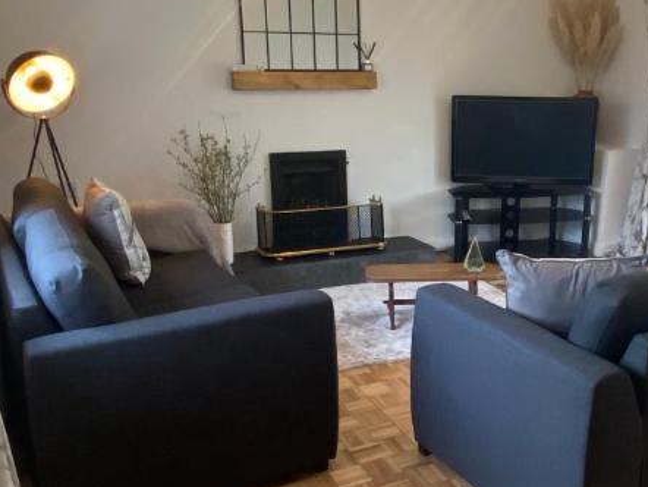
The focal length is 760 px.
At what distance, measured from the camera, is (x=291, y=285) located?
479cm

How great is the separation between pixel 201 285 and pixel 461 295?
1343mm

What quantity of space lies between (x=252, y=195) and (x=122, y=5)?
135 cm

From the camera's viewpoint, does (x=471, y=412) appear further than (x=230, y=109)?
No

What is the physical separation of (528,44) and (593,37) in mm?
479

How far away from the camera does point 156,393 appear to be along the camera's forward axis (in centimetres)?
234

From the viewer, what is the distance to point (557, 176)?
5.28 metres

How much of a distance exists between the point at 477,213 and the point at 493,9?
1482 mm

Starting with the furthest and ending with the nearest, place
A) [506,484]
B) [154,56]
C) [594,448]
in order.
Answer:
[154,56] > [506,484] > [594,448]

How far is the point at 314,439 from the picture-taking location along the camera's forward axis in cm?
266

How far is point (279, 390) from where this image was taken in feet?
8.30

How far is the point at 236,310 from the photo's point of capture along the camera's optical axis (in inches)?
96.0

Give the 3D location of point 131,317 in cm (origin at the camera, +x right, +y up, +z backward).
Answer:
(-58, -23, -248)

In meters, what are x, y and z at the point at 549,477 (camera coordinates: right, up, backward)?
(0.63, -0.65, -2.05)

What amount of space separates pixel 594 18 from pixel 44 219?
13.4ft

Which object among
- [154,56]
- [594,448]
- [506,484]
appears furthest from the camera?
[154,56]

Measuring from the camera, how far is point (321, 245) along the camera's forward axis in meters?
5.12

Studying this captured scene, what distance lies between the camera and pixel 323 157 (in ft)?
16.9

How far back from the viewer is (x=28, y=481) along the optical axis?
9.33ft

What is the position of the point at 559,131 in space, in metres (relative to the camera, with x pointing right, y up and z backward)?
(1.69, 0.80, -5.25)

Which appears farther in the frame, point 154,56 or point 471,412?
point 154,56

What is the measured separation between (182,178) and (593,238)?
2.94 metres

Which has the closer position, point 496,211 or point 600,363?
point 600,363
